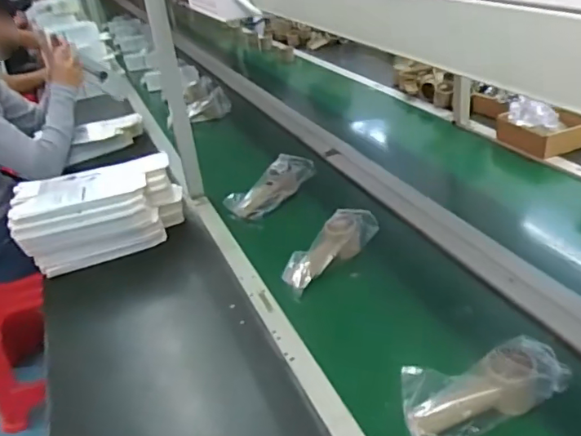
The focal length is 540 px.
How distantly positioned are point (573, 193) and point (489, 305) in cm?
71.9

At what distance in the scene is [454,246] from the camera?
0.914 metres

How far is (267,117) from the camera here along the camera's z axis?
158.9cm

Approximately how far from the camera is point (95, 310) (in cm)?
86.7

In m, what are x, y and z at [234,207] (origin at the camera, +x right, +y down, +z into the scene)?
(-0.111, -0.020, 1.088)

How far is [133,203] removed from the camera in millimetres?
945

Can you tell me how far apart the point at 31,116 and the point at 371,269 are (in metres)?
1.144

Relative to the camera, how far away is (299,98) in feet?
7.769

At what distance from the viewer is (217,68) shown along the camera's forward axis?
78.82 inches

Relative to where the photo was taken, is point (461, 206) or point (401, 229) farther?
point (461, 206)

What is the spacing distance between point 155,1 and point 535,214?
1.044 m

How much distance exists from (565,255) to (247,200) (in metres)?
0.814

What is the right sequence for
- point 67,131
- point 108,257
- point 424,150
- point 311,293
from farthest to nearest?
point 424,150 > point 67,131 > point 108,257 > point 311,293

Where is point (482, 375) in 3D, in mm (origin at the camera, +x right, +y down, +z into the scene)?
(226, 184, 618)

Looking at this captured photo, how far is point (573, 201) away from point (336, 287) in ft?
2.625

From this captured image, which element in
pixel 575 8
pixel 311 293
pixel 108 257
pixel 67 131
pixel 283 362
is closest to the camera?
pixel 575 8

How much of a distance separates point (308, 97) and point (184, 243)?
147.0cm

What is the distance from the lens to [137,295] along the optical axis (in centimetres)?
91.3

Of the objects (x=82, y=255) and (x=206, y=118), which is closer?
(x=82, y=255)

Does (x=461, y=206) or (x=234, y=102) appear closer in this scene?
(x=461, y=206)

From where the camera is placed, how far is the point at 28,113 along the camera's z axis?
1.546 metres

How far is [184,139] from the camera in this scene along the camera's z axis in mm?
1112

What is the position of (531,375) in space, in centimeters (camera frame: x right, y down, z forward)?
(27.3, 17.9, 59.2)
